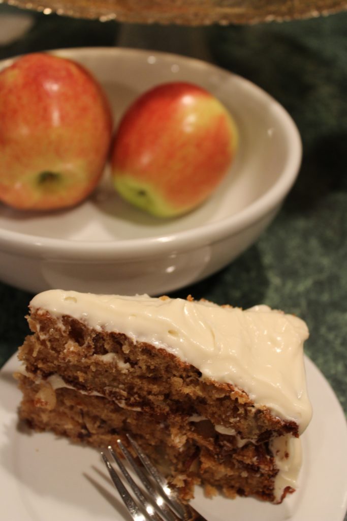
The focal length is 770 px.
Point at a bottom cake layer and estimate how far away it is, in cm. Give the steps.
Pixel: (159, 440)
Endpoints: (20, 388), (293, 490)
Apparent size = √((293 − 20)² + (490 − 388)²) = 291 px
Actual size ≈ 10.8 cm
Depth = focal length × actual size ÷ apparent size = 770 × 10.8 ÷ 291 = 28.6 cm
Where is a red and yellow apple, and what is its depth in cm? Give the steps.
Pixel: (172, 148)
Endpoints: (136, 205), (209, 92)
Apparent size = √((209 − 136)² + (205 − 92)²) = 135 px
Actual size ≈ 6.6 cm
Depth = focal length × actual size ÷ apparent size = 770 × 6.6 ÷ 135 = 37.6 cm
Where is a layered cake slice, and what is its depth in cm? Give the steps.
Pixel: (172, 386)
Endpoints: (24, 342), (307, 424)
Apparent size = √((307 − 24)² + (424 − 342)²) = 295 px
Actual size ≈ 10.5 cm
Depth = focal length × actual size ÷ apparent size = 770 × 10.5 ÷ 295 = 27.4 cm
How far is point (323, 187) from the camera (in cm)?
45.2
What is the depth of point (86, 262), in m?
0.303
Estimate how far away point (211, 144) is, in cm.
37.8
